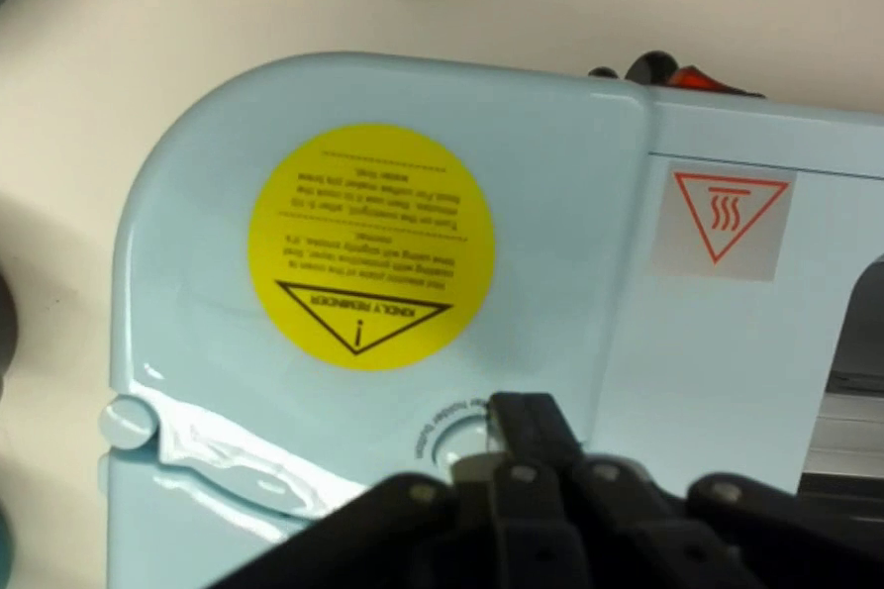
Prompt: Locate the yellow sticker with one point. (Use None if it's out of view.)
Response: 372,239

